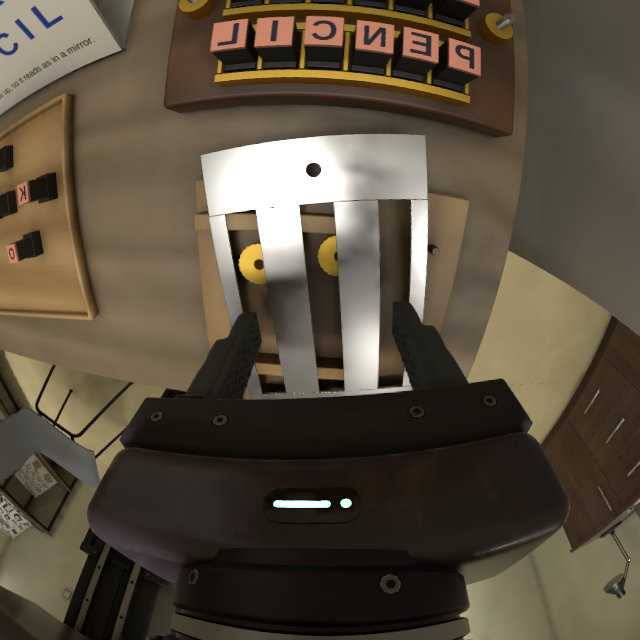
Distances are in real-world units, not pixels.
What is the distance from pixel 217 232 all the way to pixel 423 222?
0.115 m

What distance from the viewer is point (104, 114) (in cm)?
13.2

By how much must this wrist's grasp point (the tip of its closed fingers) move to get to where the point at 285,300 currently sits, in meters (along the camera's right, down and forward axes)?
(-0.023, -0.013, 0.010)

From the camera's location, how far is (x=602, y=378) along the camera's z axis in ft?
3.418

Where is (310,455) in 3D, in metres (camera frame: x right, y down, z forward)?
(-0.002, 0.030, 0.061)

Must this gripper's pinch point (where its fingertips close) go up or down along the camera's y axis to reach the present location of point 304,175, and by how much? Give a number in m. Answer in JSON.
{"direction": "up", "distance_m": 0.076}

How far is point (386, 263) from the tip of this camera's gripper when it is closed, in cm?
5.5

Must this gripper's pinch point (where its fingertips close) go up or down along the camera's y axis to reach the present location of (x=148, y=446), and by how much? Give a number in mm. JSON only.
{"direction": "down", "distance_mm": 32}

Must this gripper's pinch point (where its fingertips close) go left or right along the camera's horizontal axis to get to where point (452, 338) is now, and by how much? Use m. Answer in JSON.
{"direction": "right", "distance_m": 0.098}

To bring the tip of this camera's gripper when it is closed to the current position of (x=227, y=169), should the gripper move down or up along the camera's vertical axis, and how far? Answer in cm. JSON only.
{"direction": "up", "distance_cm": 8.2}

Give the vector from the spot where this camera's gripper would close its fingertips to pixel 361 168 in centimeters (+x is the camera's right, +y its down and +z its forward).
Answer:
(1.9, -8.0, -2.7)

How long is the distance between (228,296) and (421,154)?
13.8 cm

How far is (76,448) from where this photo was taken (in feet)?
2.901

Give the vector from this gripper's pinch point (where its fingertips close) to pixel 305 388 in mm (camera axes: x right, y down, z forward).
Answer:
(-13, 48, 41)

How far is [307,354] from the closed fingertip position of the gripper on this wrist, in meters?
0.036

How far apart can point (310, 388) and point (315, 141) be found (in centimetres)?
15.8

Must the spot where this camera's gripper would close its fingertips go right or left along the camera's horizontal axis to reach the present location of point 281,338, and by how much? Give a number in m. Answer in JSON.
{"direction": "left", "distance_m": 0.027}

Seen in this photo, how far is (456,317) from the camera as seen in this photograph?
0.200 metres

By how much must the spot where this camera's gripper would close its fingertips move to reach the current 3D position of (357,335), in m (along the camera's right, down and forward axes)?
(0.021, 0.009, 0.020)

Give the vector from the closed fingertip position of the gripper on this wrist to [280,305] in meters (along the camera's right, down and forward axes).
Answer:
(-0.027, -0.010, 0.011)
